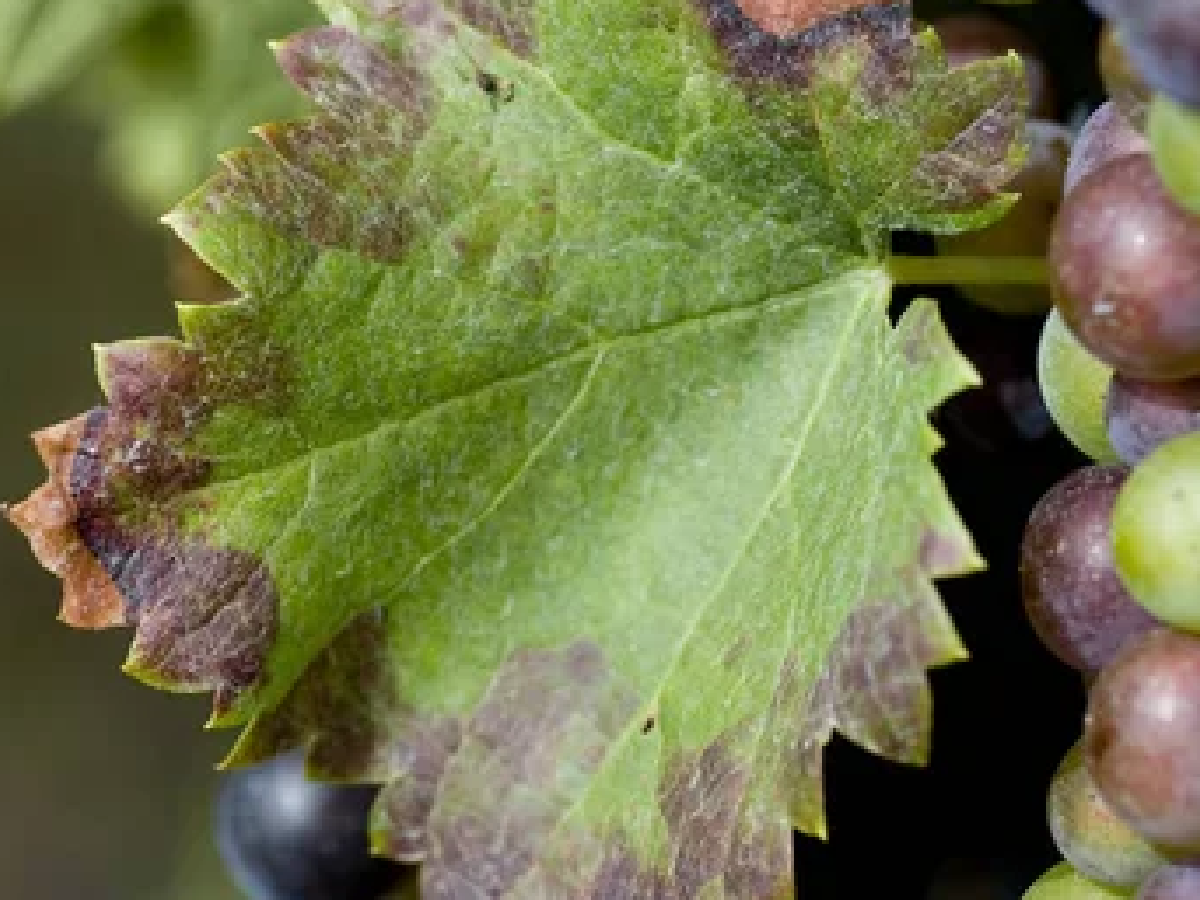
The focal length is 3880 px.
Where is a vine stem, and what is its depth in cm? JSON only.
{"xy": [967, 271], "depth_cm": 26.2}
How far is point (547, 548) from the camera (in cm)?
26.7
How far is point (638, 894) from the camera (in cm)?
26.2
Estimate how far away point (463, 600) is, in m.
0.266
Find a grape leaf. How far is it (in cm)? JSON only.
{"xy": [561, 407], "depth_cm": 26.5}
